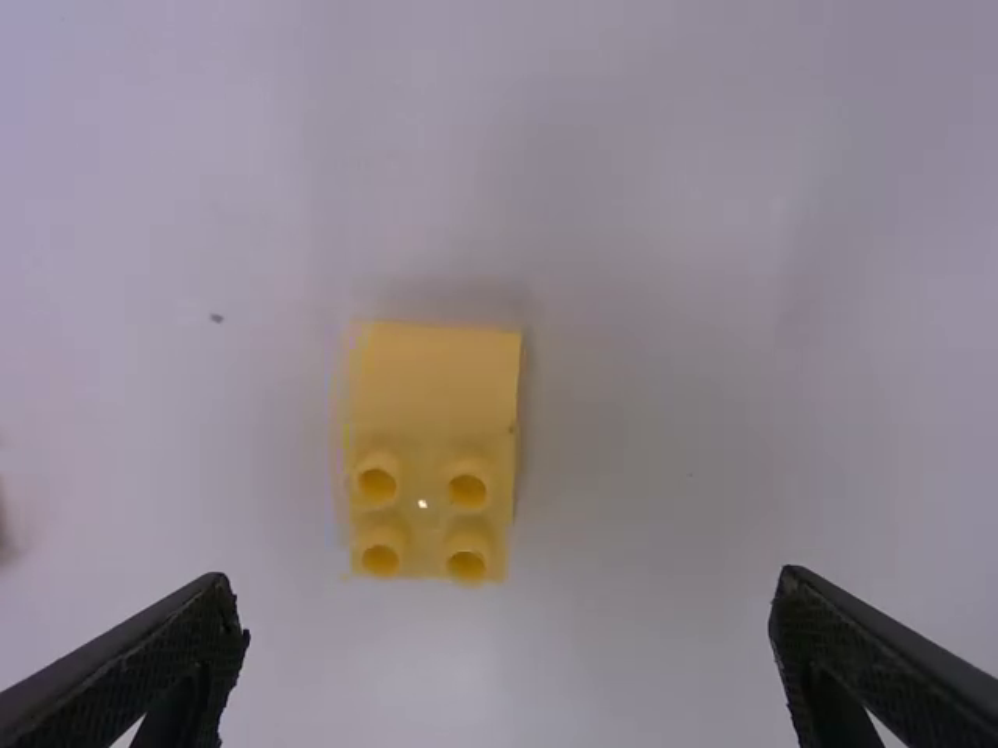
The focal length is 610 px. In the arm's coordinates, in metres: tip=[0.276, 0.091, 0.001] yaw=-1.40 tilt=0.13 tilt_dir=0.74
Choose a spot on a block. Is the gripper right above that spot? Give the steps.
Block: pixel (431, 452)
Going straight down, the gripper lands at: (512, 536)
Error right in the picture ≈ -0.014 m
Error up in the picture ≈ 0.017 m
Picture right, in the arm's axes = (cos(yaw), sin(yaw)) = (cos(-1.40), sin(-1.40)) = (0.170, -0.985)
Picture up, in the arm's axes = (-sin(yaw), cos(yaw)) = (0.985, 0.170)
Move = error right × picture right + error up × picture up = -0.014 × (0.170, -0.985) + 0.017 × (0.985, 0.170) = (0.014, 0.017) m
New position = tip + move = (0.276, 0.091) + (0.014, 0.017) = (0.290, 0.108) m
Distance to move = √(0.014² + 0.017²) = 0.022 m
Lined up (within 0.02 m)? 0.022 ≥ 0.02, so no
